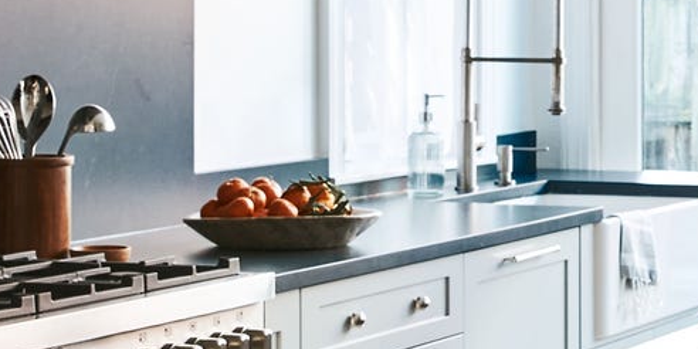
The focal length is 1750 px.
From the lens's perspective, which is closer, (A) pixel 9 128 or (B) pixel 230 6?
(A) pixel 9 128

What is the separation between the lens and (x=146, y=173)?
3493 millimetres

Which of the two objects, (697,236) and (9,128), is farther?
(697,236)

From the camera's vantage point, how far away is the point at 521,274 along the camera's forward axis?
144 inches

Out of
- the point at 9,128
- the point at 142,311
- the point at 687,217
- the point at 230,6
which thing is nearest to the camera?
the point at 142,311

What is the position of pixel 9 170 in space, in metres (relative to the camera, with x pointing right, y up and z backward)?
(-0.55, 0.01, -2.91)

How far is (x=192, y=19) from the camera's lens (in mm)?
3612

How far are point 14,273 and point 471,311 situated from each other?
1.11 metres

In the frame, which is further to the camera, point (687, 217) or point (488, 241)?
point (687, 217)

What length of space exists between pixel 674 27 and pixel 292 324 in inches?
106

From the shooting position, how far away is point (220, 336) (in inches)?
104

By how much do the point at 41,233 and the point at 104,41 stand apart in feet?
1.86

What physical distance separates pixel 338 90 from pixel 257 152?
13.3 inches

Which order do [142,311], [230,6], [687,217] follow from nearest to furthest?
[142,311] → [230,6] → [687,217]

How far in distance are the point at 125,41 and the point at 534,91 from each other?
7.30ft

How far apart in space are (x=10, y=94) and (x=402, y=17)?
1.51 meters

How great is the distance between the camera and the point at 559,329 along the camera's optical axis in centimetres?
390

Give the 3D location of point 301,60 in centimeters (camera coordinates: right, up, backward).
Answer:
(-11, 26, -402)

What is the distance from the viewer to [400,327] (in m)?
3.23

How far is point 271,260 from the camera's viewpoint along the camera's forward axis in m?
3.07

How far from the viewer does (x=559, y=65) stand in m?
4.21

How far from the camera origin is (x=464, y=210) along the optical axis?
3916 mm

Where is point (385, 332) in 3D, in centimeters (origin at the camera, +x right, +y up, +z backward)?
(7, -29, -318)
